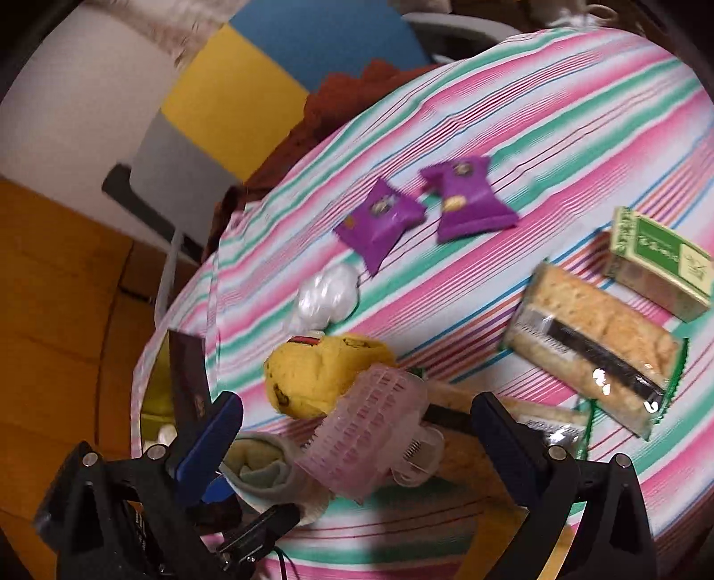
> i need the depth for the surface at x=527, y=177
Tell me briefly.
151 millimeters.
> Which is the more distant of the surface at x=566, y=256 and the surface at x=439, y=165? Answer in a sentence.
The surface at x=439, y=165 lies farther out.
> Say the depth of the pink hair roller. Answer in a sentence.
That's 110 millimeters.
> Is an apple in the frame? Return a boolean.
False
